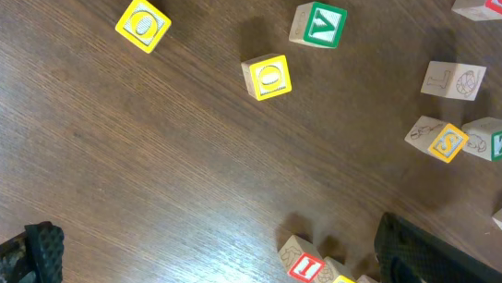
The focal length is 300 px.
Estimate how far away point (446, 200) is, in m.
0.337
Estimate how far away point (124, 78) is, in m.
0.257
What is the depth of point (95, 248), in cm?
30.1
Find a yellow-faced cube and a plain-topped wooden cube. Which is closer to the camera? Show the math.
Yellow-faced cube: pixel (266, 71), depth: about 24.0 cm
Plain-topped wooden cube: pixel (300, 258), depth: about 29.8 cm
Compare the depths: 24.0 < 29.8
Closer: yellow-faced cube
